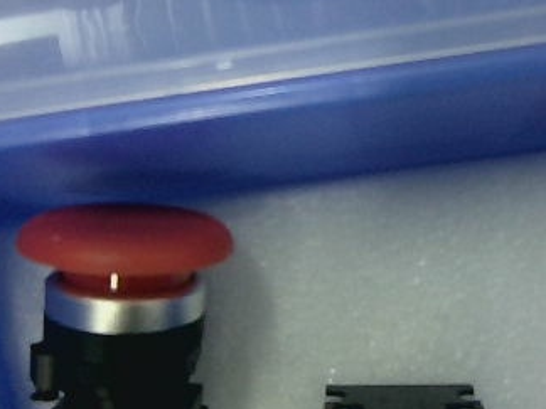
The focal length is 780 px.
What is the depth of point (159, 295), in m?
0.143
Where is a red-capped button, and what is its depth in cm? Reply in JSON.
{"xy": [118, 251], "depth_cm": 13.8}
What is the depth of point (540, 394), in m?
0.175
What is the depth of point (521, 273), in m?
0.172
